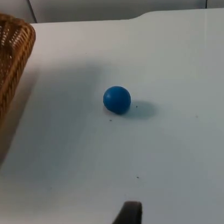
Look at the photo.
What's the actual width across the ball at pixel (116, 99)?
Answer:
About 4.3 centimeters.
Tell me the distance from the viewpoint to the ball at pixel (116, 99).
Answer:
Around 50.6 centimeters.
